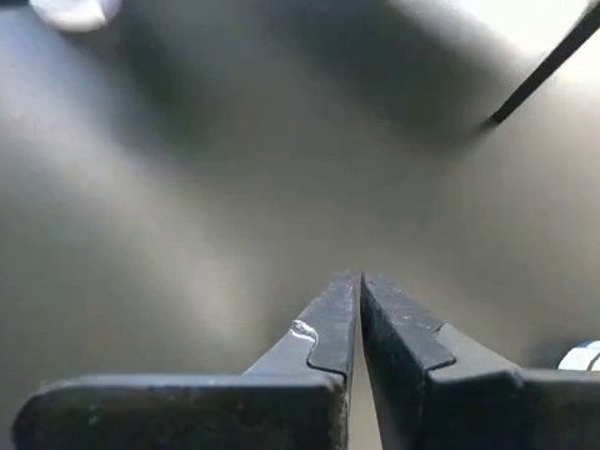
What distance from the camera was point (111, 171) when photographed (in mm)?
352

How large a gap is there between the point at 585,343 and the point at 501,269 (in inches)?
3.36

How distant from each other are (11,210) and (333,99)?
285 millimetres

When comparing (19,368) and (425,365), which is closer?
(425,365)

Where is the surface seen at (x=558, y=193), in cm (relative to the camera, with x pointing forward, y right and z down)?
(33.2, 22.1, -2.7)

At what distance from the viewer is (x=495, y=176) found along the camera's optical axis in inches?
13.28

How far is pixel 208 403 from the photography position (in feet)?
0.115

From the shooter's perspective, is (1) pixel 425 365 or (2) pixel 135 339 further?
(2) pixel 135 339

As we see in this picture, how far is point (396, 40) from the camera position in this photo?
14.46 inches

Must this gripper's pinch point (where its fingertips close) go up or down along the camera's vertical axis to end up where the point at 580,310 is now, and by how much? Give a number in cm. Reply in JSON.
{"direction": "down", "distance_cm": 5.1}

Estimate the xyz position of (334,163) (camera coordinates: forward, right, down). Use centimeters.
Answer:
(34.6, 3.0, -5.3)

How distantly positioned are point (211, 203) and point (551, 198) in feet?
0.943

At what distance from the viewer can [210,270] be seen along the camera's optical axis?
1.089ft

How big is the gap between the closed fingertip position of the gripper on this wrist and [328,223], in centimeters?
22.8

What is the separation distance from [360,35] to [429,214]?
6.97 inches

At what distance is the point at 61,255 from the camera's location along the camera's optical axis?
0.340 m

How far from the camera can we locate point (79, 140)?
0.359 m

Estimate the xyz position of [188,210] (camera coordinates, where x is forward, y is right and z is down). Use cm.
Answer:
(34.3, -9.2, -1.2)

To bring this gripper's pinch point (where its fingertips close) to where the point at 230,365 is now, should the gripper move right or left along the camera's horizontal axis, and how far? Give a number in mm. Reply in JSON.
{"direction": "left", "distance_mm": 71}

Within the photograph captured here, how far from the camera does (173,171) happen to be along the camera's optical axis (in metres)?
0.350

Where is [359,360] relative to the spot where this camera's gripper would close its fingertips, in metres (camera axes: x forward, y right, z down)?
(0.205, 0.029, 0.087)

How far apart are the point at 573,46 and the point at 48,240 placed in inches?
16.17

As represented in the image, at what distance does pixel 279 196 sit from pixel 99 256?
0.501 feet

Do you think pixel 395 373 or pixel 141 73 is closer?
pixel 395 373

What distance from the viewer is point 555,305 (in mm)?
313
